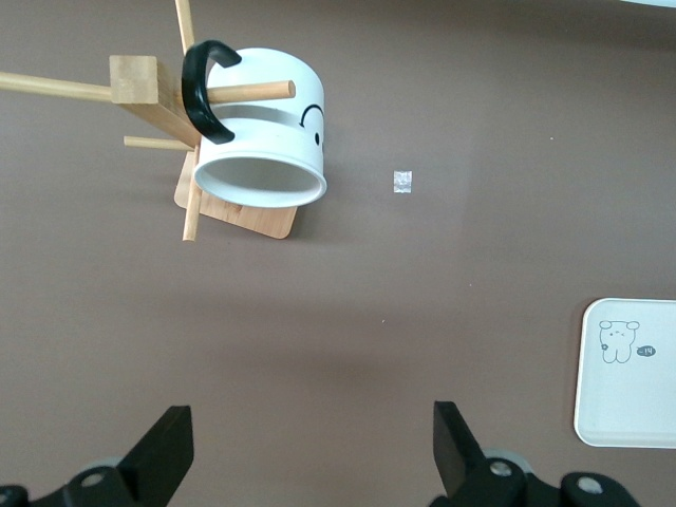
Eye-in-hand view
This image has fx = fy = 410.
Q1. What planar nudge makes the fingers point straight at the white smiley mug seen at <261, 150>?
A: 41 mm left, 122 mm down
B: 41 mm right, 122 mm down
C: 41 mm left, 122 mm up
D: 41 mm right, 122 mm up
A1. C

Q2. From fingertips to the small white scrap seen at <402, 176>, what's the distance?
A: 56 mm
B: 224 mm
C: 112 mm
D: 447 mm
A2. D

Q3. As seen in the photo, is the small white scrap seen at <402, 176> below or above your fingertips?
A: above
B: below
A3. A

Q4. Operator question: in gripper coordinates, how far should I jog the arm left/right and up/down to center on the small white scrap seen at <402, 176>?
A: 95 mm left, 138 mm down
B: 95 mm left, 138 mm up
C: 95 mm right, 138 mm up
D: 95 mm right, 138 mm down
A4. C

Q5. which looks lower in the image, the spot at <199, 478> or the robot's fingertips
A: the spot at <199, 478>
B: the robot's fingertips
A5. A

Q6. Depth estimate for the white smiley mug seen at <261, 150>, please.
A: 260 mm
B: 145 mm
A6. A

